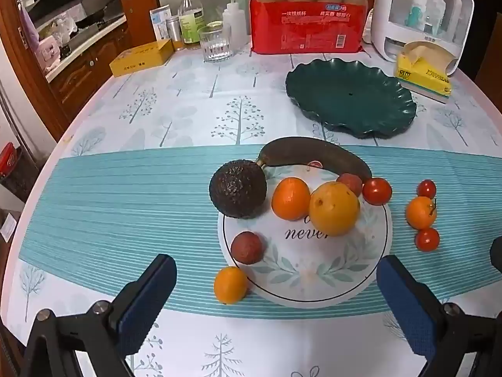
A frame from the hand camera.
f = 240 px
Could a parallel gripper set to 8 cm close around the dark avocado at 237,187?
Yes.

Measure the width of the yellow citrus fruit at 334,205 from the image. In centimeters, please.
Somewhere near 5.3 cm.

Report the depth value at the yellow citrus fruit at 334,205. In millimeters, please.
224 mm.

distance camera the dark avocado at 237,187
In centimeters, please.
Roughly 23.3 cm.

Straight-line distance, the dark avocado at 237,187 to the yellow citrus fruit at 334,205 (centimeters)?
That's roughly 9.6 cm.

